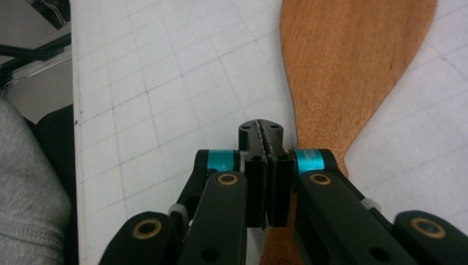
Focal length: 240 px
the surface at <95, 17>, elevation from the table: 0.0 inches
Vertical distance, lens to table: 4.2 inches
